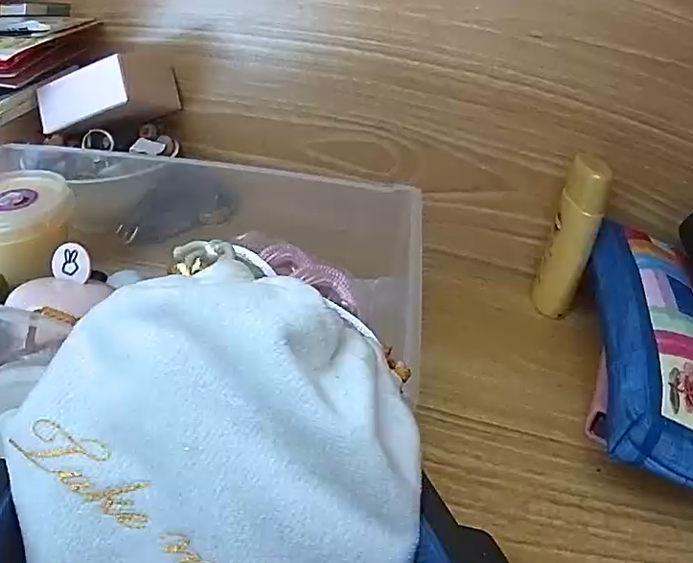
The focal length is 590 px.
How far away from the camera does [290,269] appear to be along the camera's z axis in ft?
0.99

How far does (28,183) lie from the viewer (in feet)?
0.96

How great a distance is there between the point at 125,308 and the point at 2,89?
323 mm

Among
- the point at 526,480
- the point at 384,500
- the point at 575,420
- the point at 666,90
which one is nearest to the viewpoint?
the point at 384,500

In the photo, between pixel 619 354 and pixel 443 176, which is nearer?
pixel 619 354

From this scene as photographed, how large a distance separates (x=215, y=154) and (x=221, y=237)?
10.9 centimetres

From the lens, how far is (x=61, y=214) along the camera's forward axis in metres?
0.28

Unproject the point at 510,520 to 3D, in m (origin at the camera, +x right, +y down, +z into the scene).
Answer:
(0.076, 0.100, 0.238)

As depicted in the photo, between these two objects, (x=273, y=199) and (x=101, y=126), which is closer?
(x=273, y=199)

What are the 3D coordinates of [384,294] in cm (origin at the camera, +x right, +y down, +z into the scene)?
(2.1, 0.7, 32.5)

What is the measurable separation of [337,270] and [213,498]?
0.832 ft

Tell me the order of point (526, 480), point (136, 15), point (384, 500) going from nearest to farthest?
point (384, 500) < point (526, 480) < point (136, 15)

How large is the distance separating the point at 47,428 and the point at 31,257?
0.684 feet

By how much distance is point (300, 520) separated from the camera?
89 millimetres

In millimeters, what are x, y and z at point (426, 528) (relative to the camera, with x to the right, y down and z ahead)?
(15, 41, 95)

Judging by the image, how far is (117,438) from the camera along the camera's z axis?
3.56 inches

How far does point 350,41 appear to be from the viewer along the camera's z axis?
36.3 centimetres

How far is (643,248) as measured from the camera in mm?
324

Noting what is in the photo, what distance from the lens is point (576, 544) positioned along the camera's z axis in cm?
23.0

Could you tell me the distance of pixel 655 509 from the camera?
0.823 ft

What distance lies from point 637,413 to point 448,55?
0.24m

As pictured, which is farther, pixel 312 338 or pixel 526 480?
pixel 526 480

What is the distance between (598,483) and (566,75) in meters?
0.24
